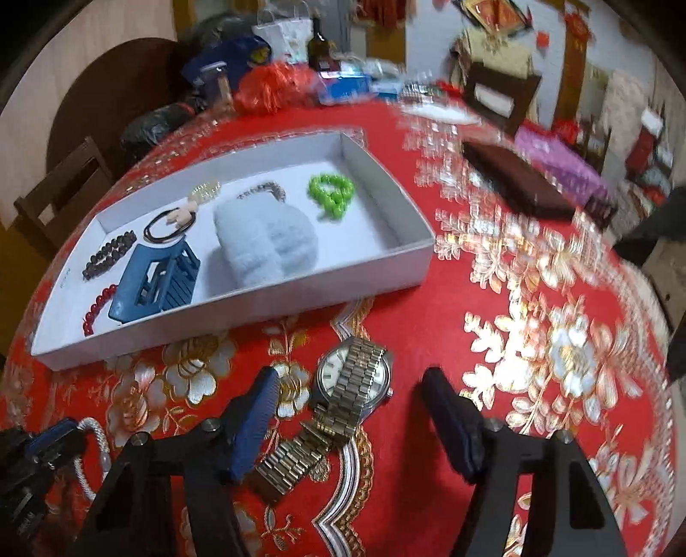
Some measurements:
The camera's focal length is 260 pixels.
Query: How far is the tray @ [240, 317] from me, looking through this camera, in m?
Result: 0.137 metres.
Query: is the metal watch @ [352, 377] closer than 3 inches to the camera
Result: No.
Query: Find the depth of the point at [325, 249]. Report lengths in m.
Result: 0.179 metres.
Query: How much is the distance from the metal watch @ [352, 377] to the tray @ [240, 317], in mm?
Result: 69 millimetres.
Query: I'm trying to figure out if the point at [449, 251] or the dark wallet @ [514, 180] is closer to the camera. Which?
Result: The point at [449, 251].
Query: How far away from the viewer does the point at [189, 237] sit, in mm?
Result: 200 millimetres.
